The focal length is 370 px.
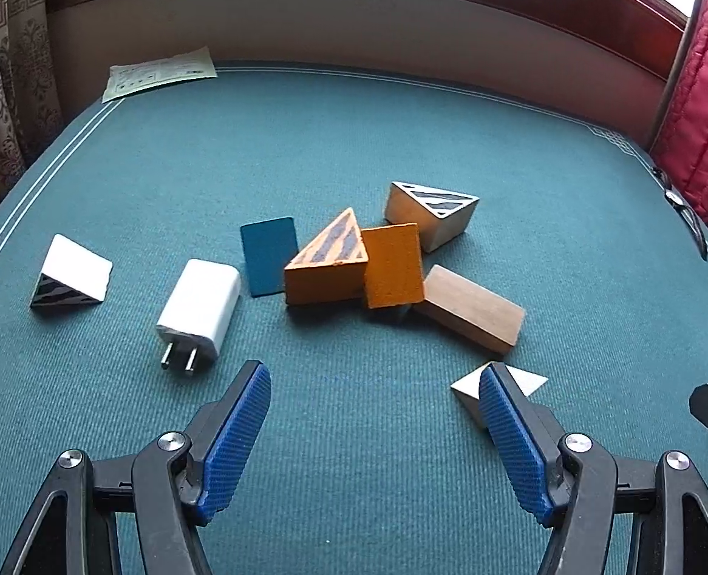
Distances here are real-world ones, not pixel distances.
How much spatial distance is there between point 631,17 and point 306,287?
636 millimetres

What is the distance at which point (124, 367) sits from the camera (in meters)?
0.160

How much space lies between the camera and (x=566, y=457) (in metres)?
0.067

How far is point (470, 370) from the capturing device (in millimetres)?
185

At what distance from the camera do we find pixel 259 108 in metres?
0.330

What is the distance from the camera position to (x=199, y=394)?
15.9 centimetres

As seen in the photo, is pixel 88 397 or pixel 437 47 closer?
pixel 88 397

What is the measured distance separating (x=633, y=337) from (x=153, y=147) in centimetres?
40.7

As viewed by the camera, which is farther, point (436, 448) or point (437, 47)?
point (437, 47)

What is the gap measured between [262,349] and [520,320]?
137mm

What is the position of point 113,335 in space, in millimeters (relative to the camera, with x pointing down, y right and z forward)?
(27, -128, 169)

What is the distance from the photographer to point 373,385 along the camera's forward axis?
175 mm

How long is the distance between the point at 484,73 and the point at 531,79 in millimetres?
77

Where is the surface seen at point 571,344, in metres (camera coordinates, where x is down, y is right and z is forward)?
(0.036, 0.132, 0.200)

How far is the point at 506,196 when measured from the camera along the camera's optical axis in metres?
0.286

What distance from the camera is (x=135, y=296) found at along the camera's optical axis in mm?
186

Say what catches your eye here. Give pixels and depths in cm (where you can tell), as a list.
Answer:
- paper sheet [163, 73]: 36.2 cm
- blue card [270, 255]: 19.6 cm
- grey striped wedge [433, 212]: 21.2 cm
- brown wooden block [472, 306]: 19.2 cm
- small white wedge [530, 382]
- white charger [199, 309]: 16.4 cm

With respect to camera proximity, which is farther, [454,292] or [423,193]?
[423,193]
